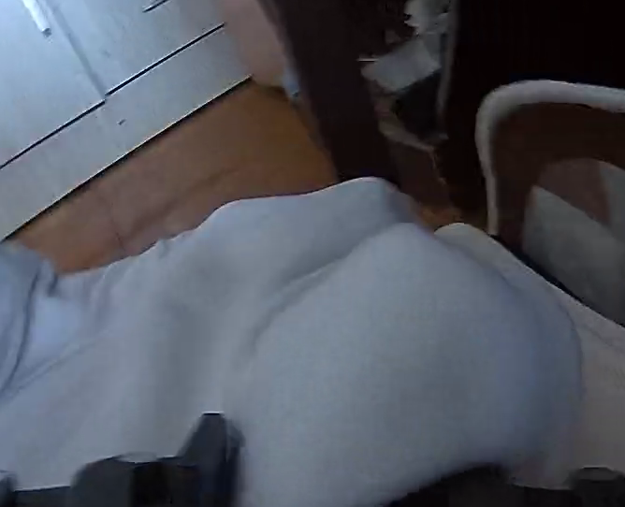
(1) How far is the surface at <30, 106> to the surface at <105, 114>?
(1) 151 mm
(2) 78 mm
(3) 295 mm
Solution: (1) 151 mm
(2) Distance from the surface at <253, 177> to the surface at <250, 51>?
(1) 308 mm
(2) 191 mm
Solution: (1) 308 mm
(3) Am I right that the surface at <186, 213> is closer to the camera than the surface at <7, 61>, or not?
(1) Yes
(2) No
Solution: (1) Yes
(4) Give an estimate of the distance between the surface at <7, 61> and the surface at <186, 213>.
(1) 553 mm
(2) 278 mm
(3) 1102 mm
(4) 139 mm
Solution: (1) 553 mm
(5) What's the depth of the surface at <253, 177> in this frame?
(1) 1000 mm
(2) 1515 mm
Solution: (1) 1000 mm
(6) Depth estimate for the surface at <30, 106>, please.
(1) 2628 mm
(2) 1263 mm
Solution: (2) 1263 mm
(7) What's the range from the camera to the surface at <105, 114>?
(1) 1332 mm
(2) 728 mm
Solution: (1) 1332 mm
